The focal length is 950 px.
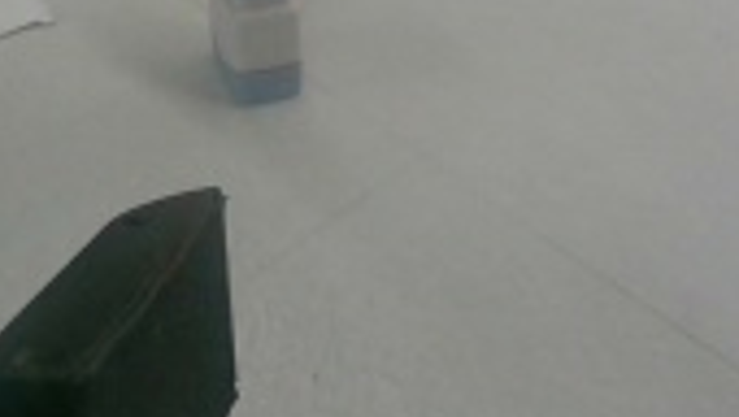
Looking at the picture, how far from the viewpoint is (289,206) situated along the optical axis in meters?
0.207

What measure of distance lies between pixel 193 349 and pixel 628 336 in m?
0.120

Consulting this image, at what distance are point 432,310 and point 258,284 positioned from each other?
35 millimetres

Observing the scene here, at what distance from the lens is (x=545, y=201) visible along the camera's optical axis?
20.9 cm

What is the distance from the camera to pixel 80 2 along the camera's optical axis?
255mm

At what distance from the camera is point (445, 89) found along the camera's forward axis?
0.773 feet

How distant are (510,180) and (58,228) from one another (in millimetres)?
97

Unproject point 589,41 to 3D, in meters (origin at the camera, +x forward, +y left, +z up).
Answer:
(0.251, -0.060, 0.045)

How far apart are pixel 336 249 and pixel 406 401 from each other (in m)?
0.039

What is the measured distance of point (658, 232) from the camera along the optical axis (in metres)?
0.204

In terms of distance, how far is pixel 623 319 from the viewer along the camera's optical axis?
188 millimetres

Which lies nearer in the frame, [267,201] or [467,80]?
[267,201]

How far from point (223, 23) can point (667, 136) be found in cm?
10.9

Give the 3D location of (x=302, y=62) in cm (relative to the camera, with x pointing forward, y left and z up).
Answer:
(24.0, 1.6, 3.7)

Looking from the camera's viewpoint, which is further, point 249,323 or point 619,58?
point 619,58

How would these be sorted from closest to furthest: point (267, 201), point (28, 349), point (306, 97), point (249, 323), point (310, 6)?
point (28, 349)
point (249, 323)
point (267, 201)
point (306, 97)
point (310, 6)

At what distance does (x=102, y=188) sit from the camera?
20.9 centimetres

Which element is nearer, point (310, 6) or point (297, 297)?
point (297, 297)

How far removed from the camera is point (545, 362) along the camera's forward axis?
0.180m

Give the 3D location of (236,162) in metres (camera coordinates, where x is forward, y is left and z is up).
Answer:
(0.215, 0.029, 0.010)

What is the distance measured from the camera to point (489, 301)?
0.623 feet

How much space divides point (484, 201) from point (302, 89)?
0.056 metres

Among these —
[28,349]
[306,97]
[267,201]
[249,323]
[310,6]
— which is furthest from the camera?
[310,6]
